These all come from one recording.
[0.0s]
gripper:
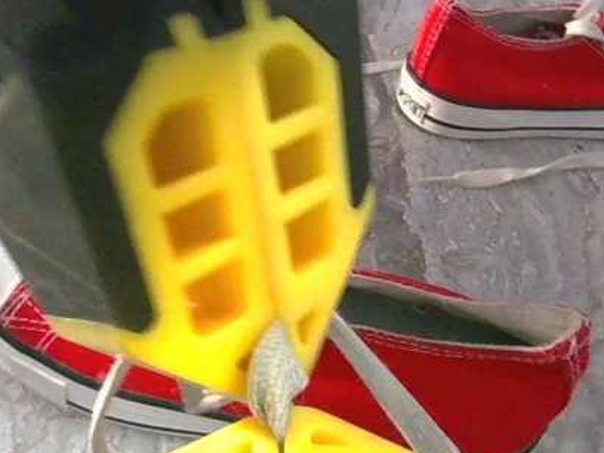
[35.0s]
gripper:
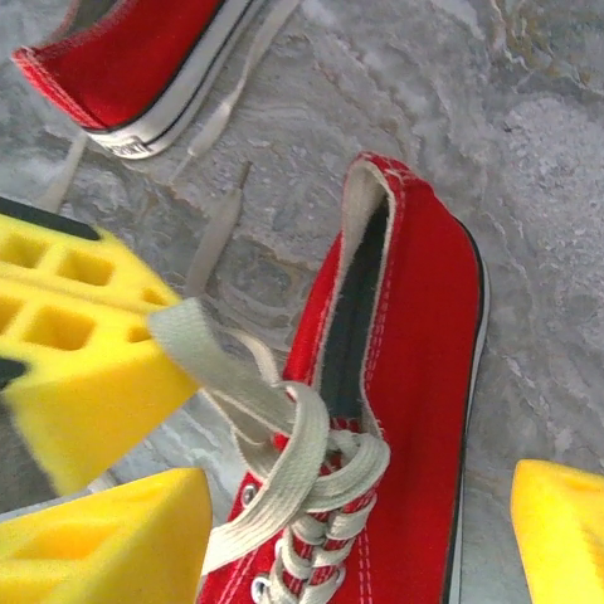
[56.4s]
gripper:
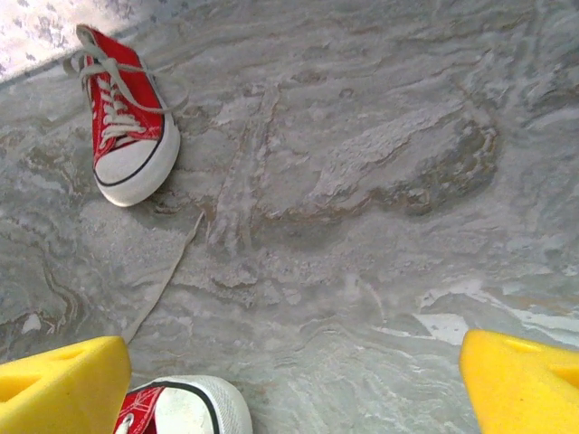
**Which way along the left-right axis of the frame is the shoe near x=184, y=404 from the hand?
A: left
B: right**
A

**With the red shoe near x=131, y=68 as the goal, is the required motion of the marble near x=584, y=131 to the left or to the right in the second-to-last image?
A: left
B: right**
A

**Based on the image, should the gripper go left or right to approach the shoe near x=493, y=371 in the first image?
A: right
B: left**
A

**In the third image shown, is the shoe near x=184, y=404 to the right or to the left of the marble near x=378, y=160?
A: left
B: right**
A

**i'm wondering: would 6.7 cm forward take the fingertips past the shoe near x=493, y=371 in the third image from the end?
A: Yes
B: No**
B

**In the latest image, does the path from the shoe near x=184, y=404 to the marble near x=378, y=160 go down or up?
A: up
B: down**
A

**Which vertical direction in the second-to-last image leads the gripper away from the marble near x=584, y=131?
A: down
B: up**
A

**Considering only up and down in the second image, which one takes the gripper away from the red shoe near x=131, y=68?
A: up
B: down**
B

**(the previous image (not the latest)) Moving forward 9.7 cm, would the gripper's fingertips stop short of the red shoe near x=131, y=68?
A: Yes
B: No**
A

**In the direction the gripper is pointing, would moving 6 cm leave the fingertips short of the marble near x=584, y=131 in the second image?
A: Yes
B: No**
A

